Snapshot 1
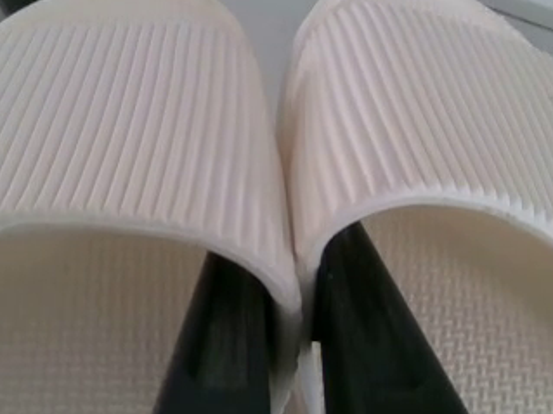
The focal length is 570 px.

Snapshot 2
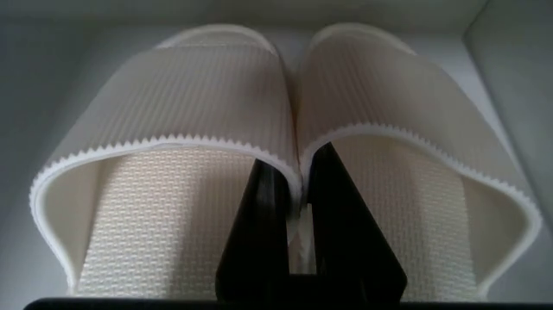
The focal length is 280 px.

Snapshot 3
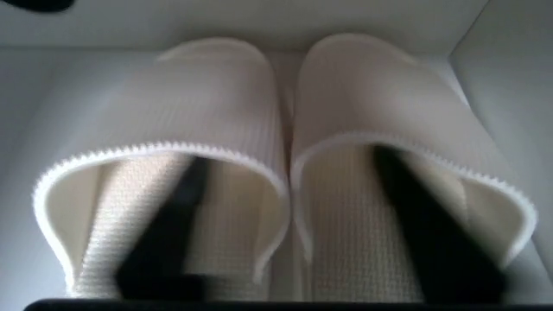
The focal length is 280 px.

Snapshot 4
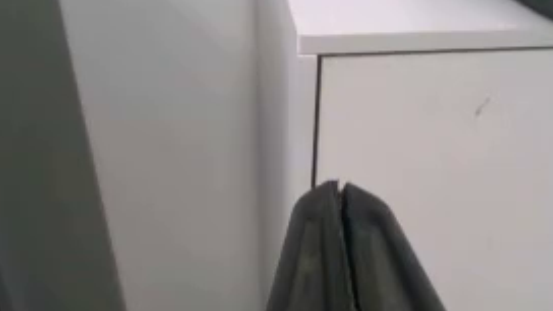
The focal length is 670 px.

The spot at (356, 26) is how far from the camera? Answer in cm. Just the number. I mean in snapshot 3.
17.2
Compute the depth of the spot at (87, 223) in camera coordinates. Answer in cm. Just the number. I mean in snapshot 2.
12.0
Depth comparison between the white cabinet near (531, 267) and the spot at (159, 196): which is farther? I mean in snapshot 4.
spot at (159, 196)
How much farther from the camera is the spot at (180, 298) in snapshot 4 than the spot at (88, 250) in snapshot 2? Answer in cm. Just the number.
81.1
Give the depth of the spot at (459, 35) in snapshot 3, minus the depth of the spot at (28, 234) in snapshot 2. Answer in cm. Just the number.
2.9
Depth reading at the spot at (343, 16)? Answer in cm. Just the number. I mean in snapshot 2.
19.1
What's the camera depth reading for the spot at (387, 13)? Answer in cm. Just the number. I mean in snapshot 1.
16.1
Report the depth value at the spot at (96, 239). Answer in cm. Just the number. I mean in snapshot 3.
11.4
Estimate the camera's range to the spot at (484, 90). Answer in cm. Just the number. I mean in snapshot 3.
15.4
